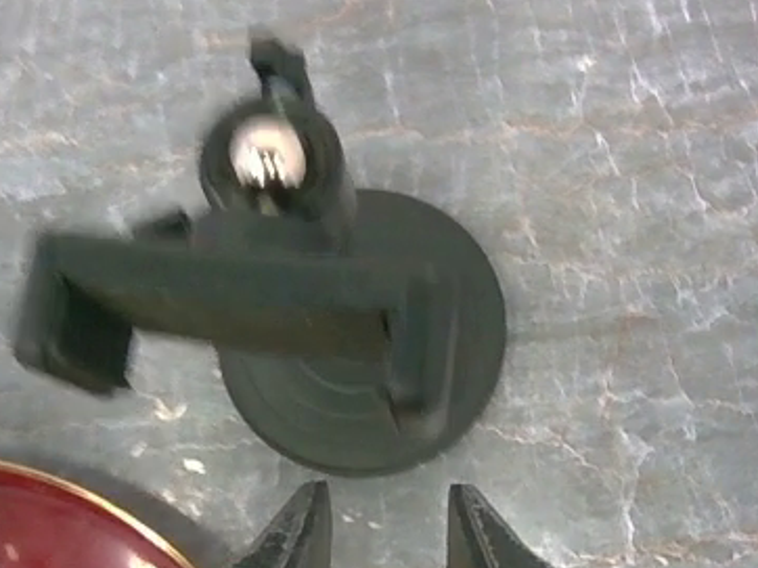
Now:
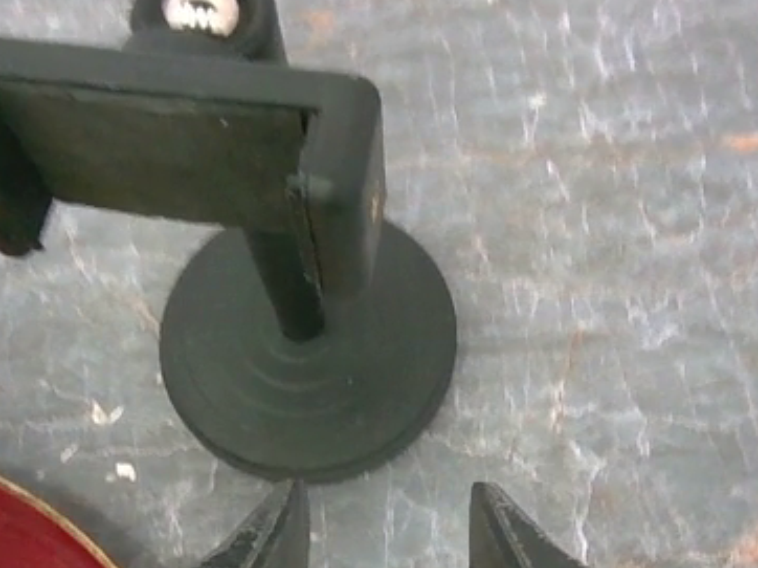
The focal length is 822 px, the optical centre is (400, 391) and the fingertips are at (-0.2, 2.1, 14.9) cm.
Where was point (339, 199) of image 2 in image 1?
[420, 399]
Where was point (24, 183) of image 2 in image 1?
[108, 346]
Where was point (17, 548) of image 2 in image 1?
[100, 541]
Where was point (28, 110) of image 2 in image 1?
[115, 299]
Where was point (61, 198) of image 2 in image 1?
[140, 326]
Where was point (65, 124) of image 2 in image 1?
[152, 307]
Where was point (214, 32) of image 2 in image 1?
[284, 185]
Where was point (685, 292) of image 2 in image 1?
[736, 270]
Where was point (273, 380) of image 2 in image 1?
[327, 382]
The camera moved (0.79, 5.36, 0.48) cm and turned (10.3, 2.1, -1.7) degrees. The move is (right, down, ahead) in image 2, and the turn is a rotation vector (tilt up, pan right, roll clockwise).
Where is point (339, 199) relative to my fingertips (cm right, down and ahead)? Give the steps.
In image 1: (420, 399)
Lens distortion: small
Corrected for the turn = (420, 399) rotated by (-10.3, -2.1, 1.7) degrees = (387, 549)
Parallax in y = 549 − 199 = 350 px
Pixels from centre = 549 − 391 = 158 px
Depth = (focal length × move down − pixels from centre × move ahead) ÷ parallax = (822 × 5.36 − 158 × 0.48) ÷ 350 = (4405.92 − 75.84) ÷ 350 = 4330.08 ÷ 350 = 12.4 cm
Right of the camera = (x − centre x) × depth ÷ focal length = (339 − 400) × 12.4 ÷ 822 = -0.9 cm
Down from the camera = (y − centre y) × depth ÷ focal length = (199 − 391) × 12.4 ÷ 822 = -2.9 cm
From the fingertips = (right, down, depth) − fingertips = (-0.9, -2.9, 12.4) − (-0.2, 2.1, 14.9) = (-0.7, -5.0, -2.5) cm
Would closing now pinch that exact spot? no
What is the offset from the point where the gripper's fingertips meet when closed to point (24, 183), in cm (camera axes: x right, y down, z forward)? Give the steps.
In image 1: (108, 346)
Lens distortion: small
Corrected for the turn = (108, 346) rotated by (-10.3, -2.1, 1.7) degrees = (71, 485)
Parallax in y = 485 − 183 = 302 px
Pixels from centre = 485 − 391 = 94 px
Depth = (focal length × move down − pixels from centre × move ahead) ÷ parallax = (822 × 5.36 − 94 × 0.48) ÷ 302 = (4405.92 − 45.12) ÷ 302 = 4360.8 ÷ 302 = 14.4 cm
Right of the camera = (x − centre x) × depth ÷ focal length = (24 − 400) × 14.4 ÷ 822 = -6.6 cm
Down from the camera = (y − centre y) × depth ÷ focal length = (183 − 391) × 14.4 ÷ 822 = -3.6 cm
From the fingertips = (right, down, depth) − fingertips = (-6.6, -3.6, 14.4) − (-0.2, 2.1, 14.9) = (-6.4, -5.7, -0.5) cm
Would closing now pinch that exact spot? no
